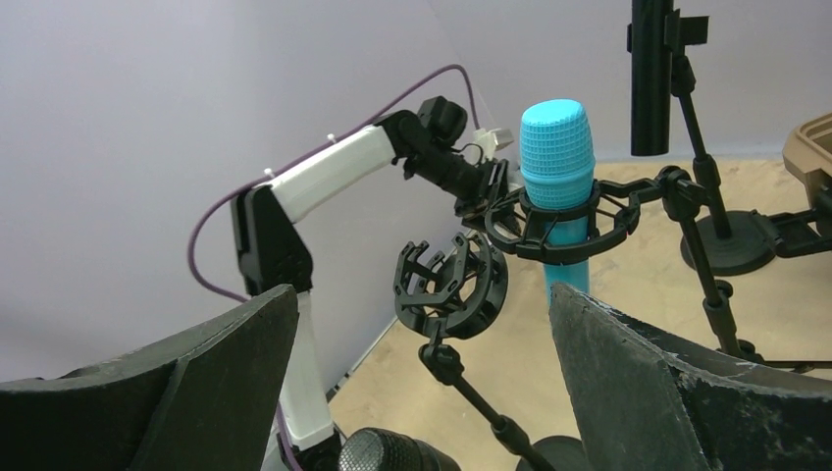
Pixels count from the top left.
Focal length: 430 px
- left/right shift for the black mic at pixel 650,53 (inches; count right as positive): 8.6
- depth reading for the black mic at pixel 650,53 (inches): 15.8
